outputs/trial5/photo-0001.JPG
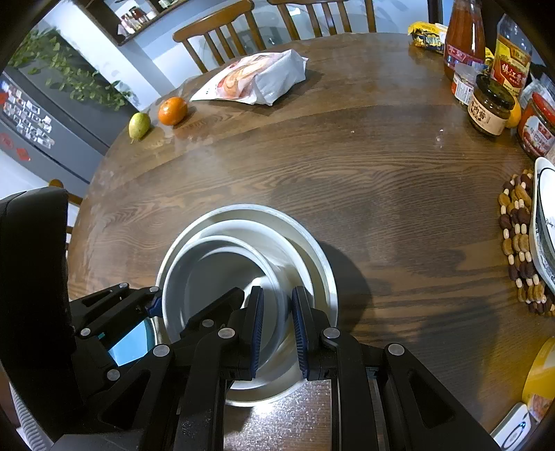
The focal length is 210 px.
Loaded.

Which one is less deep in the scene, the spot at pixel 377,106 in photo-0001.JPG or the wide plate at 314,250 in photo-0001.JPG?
The wide plate at 314,250 in photo-0001.JPG.
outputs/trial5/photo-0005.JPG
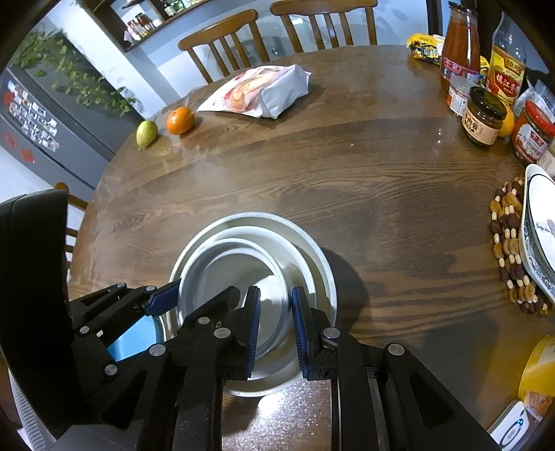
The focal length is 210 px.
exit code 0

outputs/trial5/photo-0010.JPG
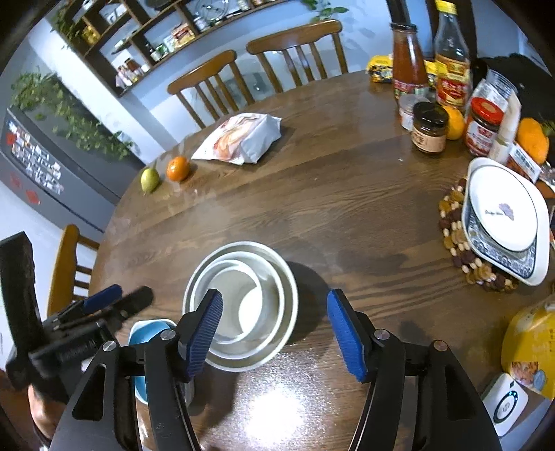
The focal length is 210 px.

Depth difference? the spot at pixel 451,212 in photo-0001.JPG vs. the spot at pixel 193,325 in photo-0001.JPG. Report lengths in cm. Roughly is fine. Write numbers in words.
Five centimetres.
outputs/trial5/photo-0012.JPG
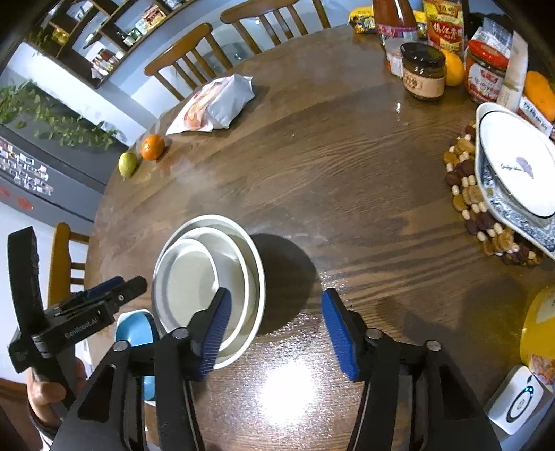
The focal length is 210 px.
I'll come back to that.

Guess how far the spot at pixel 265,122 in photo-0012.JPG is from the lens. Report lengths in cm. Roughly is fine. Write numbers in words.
Twenty-nine centimetres.
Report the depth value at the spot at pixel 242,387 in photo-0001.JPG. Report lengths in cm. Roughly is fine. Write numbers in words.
Eleven centimetres.
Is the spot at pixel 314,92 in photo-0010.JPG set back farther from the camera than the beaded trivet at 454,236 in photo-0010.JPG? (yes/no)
Yes.
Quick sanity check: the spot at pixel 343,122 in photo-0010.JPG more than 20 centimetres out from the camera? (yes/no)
Yes.
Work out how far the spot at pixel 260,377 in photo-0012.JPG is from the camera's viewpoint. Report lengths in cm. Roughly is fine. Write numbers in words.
Eighteen centimetres.
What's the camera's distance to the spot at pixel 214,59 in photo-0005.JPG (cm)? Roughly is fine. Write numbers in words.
Ninety-two centimetres.
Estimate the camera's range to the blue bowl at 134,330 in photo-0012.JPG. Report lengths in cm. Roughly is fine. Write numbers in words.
Twenty-seven centimetres.
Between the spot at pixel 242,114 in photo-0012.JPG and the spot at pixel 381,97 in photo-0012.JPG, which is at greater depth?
The spot at pixel 242,114 in photo-0012.JPG.
